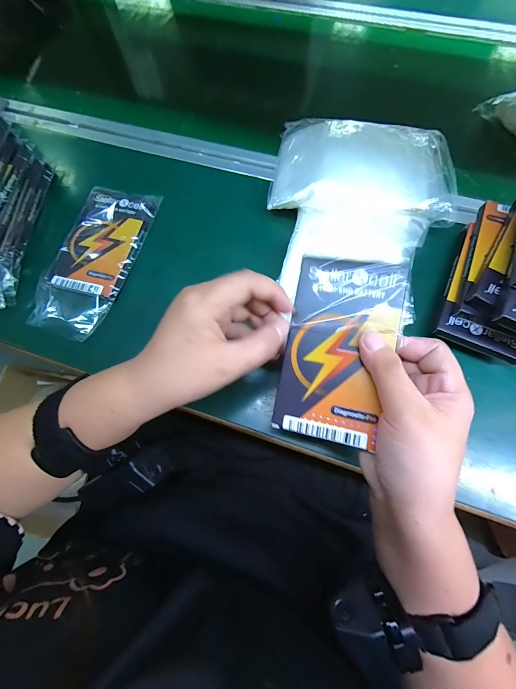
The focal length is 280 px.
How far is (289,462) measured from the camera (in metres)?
0.369

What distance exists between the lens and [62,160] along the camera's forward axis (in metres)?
0.389

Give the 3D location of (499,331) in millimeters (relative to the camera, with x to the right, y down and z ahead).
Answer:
(226, -12, 266)

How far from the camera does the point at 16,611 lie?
0.509ft

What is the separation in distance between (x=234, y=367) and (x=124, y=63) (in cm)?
90.4

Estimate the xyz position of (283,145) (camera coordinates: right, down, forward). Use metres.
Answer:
(0.032, -0.250, 0.356)

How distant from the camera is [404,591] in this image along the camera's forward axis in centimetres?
18.8

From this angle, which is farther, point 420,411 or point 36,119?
point 36,119

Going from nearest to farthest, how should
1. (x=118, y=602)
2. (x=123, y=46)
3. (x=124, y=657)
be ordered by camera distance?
(x=124, y=657) → (x=118, y=602) → (x=123, y=46)

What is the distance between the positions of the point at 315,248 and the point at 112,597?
0.340m

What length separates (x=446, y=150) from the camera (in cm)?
32.0

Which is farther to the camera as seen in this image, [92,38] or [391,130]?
[92,38]

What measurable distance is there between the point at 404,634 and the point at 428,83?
2.520ft

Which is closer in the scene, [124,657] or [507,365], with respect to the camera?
[124,657]

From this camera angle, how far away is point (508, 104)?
0.349 metres

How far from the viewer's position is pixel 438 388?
19.0 centimetres

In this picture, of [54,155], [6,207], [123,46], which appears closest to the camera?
[6,207]

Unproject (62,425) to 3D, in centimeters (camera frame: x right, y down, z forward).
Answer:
(-14.0, 5.8, 20.2)

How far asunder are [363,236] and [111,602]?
0.373 m

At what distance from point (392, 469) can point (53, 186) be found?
0.515 m

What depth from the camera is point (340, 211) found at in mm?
313

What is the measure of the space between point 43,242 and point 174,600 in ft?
1.374

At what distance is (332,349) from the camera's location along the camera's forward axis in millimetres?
211
